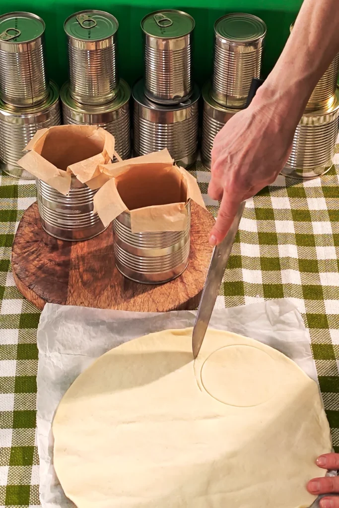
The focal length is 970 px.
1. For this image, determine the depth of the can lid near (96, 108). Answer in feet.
4.6
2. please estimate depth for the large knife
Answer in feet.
3.9
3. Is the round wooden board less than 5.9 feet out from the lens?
Yep
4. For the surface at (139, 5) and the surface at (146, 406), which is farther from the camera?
surface at (139, 5)
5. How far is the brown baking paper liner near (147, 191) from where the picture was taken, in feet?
4.1
